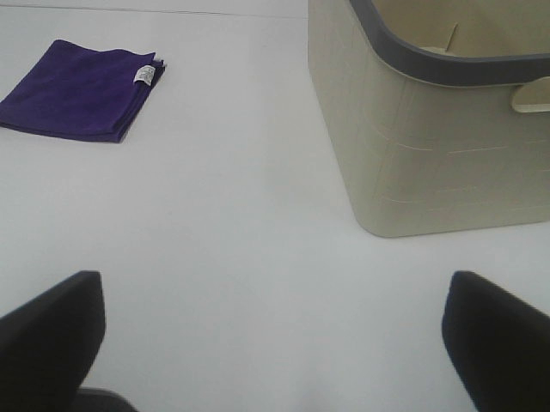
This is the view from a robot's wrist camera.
- So how far away from us is the spot at (85, 124) in this picture in m?
- 0.505 meters
- Can you tell how far the spot at (254, 311) is from the camera in m?
- 0.373 meters
- 1 meter — is the spot at (221, 144) closer than that to the camera? (yes/no)
- yes
